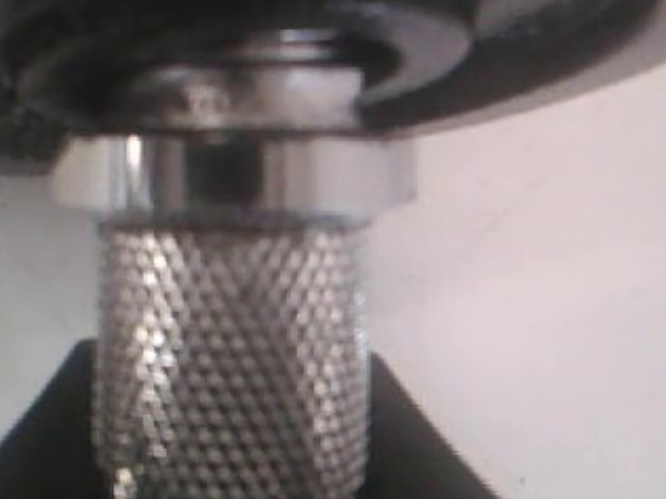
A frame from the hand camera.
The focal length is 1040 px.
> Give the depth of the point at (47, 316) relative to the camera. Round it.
Roughly 15 centimetres from the viewpoint.
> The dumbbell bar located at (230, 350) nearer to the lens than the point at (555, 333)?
Yes
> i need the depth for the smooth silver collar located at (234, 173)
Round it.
Somewhere near 8 centimetres.
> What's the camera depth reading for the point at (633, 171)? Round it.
About 20 centimetres.
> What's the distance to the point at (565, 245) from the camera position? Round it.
The depth is 19 centimetres.
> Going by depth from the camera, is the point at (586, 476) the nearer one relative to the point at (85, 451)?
No
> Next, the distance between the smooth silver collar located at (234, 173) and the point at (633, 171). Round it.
Roughly 14 centimetres in a straight line.
